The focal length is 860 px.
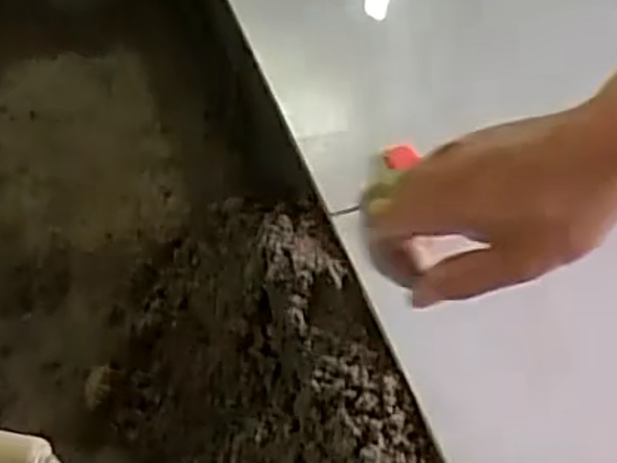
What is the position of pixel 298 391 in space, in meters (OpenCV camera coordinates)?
(-0.006, 0.098, 0.520)

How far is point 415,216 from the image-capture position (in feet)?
1.37

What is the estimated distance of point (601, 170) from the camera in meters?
0.40

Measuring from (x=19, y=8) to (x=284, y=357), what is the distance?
55.7cm

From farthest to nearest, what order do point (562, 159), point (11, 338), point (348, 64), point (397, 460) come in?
1. point (348, 64)
2. point (11, 338)
3. point (397, 460)
4. point (562, 159)

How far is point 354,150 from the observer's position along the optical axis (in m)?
1.89

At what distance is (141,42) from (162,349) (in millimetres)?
423

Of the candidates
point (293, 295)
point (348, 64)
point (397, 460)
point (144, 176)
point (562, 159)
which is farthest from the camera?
point (348, 64)

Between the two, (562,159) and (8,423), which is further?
(8,423)

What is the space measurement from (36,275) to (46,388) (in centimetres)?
10.8

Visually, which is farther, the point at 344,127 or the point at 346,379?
the point at 344,127

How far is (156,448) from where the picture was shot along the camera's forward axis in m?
0.55

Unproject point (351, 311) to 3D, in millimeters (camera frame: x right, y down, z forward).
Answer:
(26, 50, 531)

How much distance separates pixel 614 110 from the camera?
392 mm

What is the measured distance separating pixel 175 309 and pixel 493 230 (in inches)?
10.72

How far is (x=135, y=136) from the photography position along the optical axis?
2.595 ft

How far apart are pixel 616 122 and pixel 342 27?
1220 millimetres

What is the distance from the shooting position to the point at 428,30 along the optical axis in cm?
160.3

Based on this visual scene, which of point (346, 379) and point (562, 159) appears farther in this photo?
point (346, 379)

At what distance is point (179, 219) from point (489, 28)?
1099mm

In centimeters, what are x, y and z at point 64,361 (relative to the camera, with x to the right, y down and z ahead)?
(-17.8, 9.5, 61.2)

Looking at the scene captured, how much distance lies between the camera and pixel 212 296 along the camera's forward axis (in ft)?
1.93

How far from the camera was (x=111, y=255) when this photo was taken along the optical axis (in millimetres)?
684
